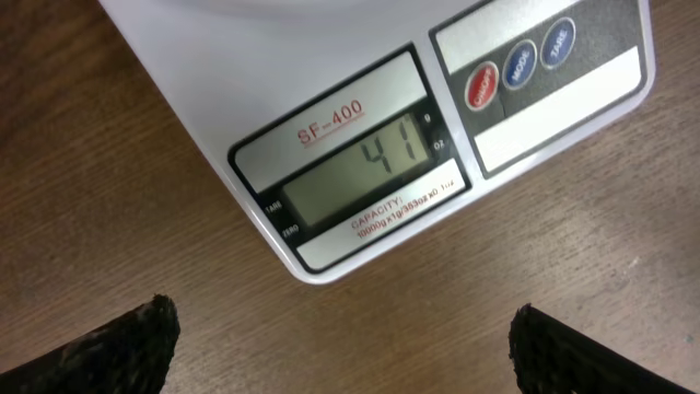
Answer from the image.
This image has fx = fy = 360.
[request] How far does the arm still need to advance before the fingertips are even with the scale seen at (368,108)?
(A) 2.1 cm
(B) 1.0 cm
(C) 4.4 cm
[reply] (C)
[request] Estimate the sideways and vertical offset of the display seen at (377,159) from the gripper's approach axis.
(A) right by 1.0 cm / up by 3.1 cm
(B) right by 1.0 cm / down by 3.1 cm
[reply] (A)
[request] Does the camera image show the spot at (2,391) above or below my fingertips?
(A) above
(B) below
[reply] (B)
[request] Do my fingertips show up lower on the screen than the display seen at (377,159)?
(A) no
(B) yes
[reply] (B)
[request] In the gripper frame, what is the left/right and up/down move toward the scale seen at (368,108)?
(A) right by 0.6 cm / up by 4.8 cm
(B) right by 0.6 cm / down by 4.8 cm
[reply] (A)
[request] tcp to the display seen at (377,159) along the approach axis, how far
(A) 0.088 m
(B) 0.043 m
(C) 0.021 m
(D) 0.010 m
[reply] (B)
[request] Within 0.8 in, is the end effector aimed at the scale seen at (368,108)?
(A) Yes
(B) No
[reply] (B)
